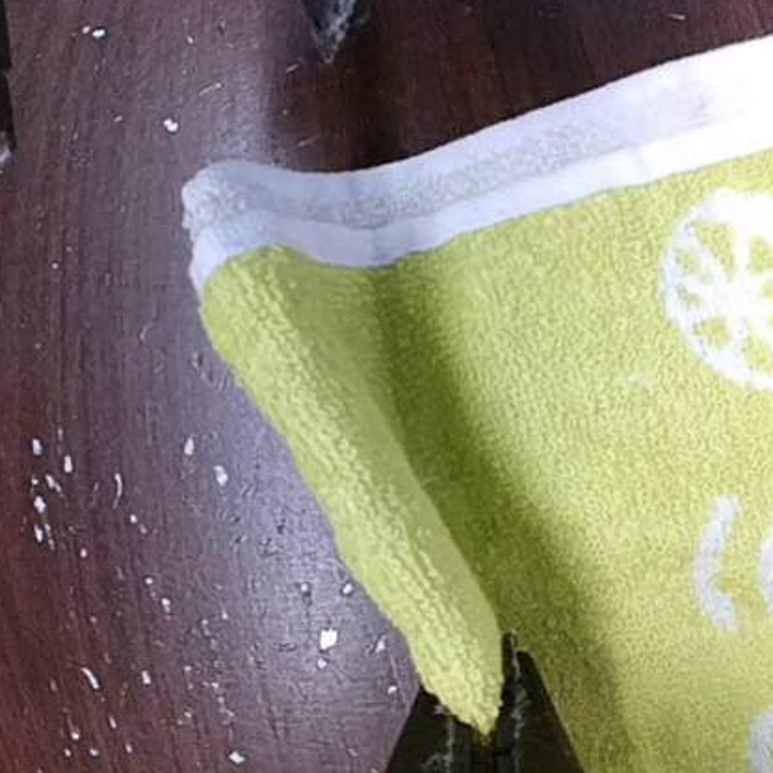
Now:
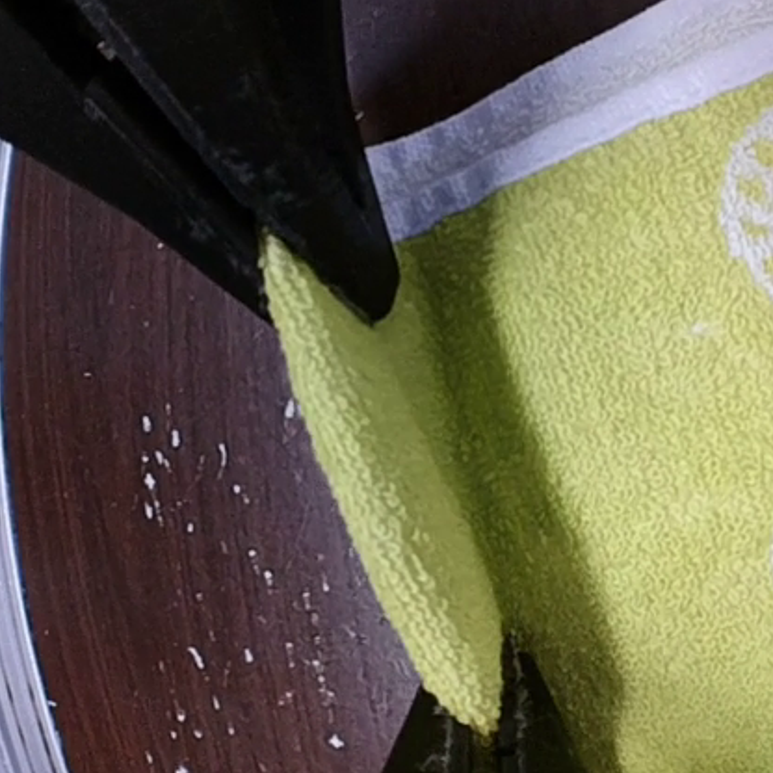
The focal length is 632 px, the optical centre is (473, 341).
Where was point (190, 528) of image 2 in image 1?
[83, 553]
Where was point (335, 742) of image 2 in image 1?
[236, 758]
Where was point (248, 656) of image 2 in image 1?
[145, 678]
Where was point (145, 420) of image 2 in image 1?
[35, 443]
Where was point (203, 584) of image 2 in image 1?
[98, 608]
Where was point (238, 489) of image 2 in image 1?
[135, 519]
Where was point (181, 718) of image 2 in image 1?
[75, 736]
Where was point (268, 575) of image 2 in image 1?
[166, 602]
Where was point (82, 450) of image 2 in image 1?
out of view
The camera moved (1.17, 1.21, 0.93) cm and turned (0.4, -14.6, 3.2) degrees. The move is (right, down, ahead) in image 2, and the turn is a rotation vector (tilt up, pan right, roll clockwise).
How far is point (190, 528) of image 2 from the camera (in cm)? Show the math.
Same point in image 1: (83, 553)
Lens distortion: too large to triangulate
Depth by eye ≈ 13.9 cm
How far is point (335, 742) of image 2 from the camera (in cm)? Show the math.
Same point in image 1: (236, 758)
Lens distortion: too large to triangulate
Depth by eye ≈ 11.7 cm
